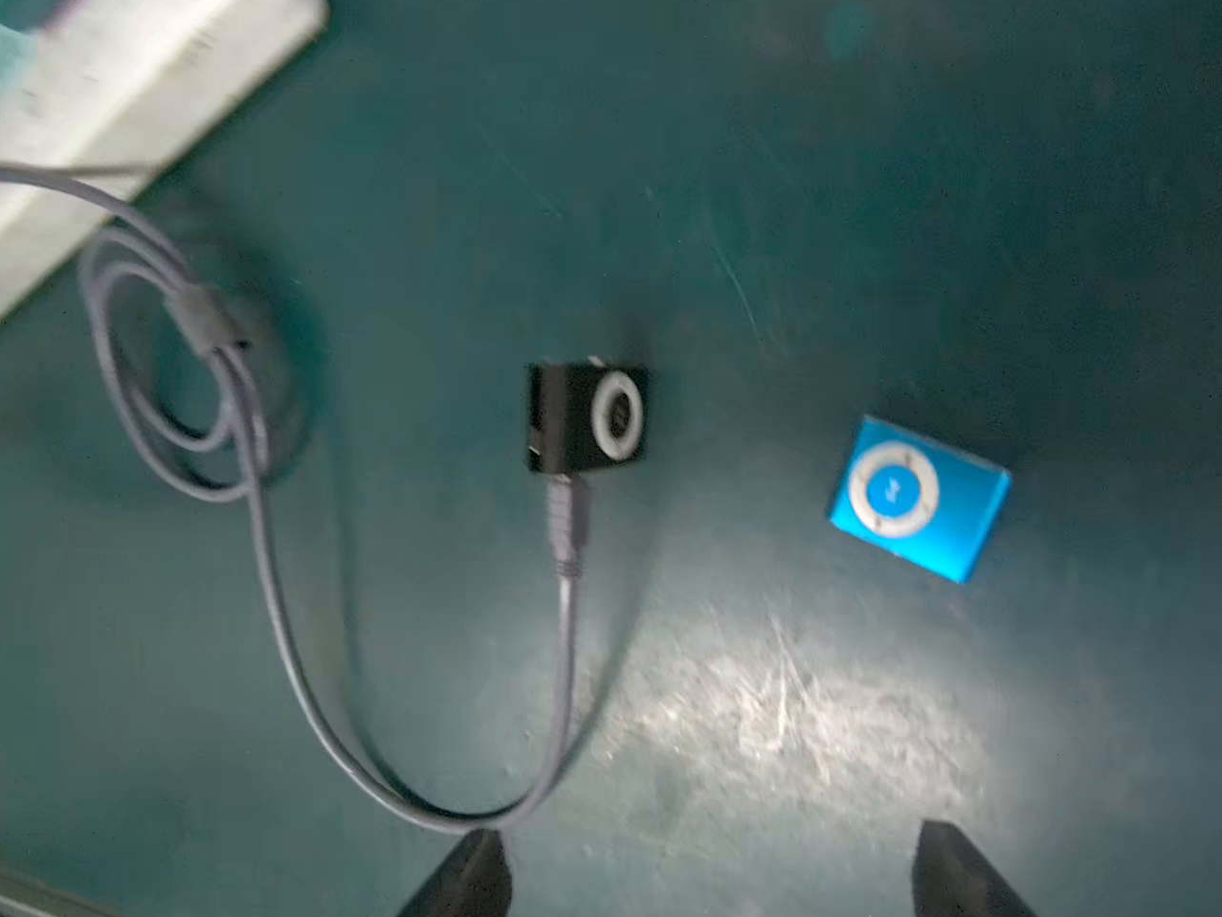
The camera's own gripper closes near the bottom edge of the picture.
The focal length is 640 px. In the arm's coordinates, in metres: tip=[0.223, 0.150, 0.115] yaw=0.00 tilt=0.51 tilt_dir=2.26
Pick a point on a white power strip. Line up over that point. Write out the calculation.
White power strip: at (97, 98)
Spot straight below the gripper: (822, 658)
Offset right in the picture ≈ -0.250 m
Offset up in the picture ≈ 0.170 m
Picture right, in the arm's axes = (cos(yaw), sin(yaw)) = (cos(0.00), sin(0.00)) = (1.000, 0.000)
Picture up, in the arm's axes = (-sin(yaw), cos(yaw)) = (0.000, 1.000)
Move = offset right * picture right + offset up * picture up = -0.250 * (1.000, 0.000) + 0.170 * (0.000, 1.000) = (-0.250, 0.170) m
New position = tip + move = (0.223, 0.150) + (-0.250, 0.170) = (-0.027, 0.320) m
Length of the move = sqrt((-0.250)^2 + 0.170^2) = 0.302 m
Lined up to begin with (within 0.02 m)? 0.302 >= 0.02, so no
